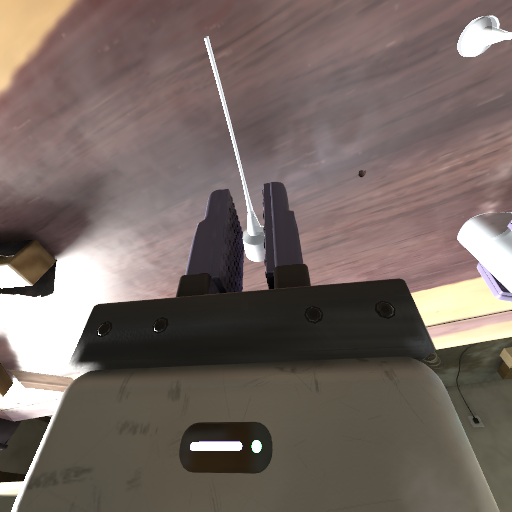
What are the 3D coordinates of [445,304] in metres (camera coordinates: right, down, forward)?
(0.230, 0.059, 0.287)

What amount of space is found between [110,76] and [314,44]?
12.2 centimetres

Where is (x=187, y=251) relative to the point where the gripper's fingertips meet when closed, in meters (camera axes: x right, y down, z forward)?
(-0.067, 0.018, 0.107)

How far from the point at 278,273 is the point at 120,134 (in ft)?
0.532

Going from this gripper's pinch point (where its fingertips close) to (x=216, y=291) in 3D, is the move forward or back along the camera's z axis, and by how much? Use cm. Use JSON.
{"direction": "back", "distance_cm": 4.1}

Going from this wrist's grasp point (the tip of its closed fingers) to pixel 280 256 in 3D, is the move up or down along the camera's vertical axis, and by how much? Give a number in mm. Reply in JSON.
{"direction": "down", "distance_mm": 23}

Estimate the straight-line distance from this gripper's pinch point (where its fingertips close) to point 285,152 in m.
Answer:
0.071

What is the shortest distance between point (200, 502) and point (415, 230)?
242 mm

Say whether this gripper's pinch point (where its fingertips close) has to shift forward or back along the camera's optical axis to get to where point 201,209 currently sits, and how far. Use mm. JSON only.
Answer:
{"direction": "forward", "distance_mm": 75}

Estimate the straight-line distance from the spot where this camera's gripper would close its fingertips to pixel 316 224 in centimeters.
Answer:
10.1

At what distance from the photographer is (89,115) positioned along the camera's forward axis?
0.158m

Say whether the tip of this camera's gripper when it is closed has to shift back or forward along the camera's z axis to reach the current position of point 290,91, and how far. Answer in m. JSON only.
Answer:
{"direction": "forward", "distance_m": 0.018}

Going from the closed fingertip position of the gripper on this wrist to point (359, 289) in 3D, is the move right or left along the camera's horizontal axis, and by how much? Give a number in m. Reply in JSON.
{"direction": "right", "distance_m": 0.030}

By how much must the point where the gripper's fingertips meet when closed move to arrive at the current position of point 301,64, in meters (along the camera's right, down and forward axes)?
(0.029, -0.090, 0.009)

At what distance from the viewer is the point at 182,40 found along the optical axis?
133mm

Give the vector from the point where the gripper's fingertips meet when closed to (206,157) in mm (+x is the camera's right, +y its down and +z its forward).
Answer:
(-35, -50, 46)

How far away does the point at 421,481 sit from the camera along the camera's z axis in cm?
4.0

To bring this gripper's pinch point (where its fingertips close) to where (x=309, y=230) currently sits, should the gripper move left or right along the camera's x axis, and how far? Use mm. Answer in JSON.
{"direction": "right", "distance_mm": 51}

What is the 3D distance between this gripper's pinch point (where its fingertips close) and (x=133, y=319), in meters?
0.080

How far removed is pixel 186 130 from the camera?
16.3 cm
